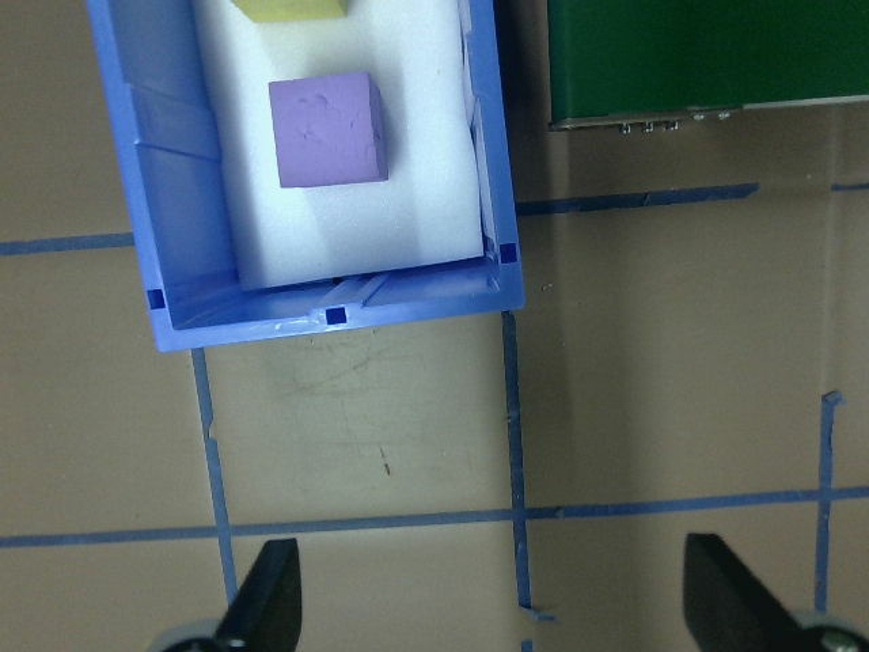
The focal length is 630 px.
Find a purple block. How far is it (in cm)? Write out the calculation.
Position in the image: (327, 129)
Opposite edges: (322, 76), (334, 184)
Size in pixels = √((334 − 322)² + (184 − 76)²) = 109 px
Physical size ≈ 6.2 cm
Depth = focal length × physical size ÷ size in pixels = 630 × 6.2 ÷ 109 = 35.8 cm
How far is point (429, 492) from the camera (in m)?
0.513
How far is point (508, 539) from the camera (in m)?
0.518
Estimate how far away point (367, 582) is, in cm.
53.2
